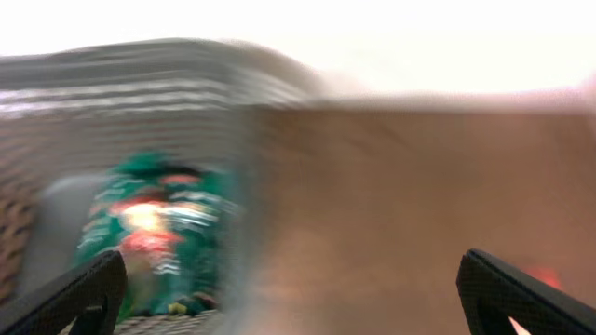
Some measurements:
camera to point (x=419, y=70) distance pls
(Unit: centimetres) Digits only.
54.9
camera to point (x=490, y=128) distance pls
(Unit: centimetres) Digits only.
55.3
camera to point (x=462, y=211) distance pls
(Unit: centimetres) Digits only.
50.3
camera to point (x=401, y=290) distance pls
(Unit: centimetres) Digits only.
46.4
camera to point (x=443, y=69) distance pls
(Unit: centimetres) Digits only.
55.3
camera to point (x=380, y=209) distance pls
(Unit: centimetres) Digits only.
51.0
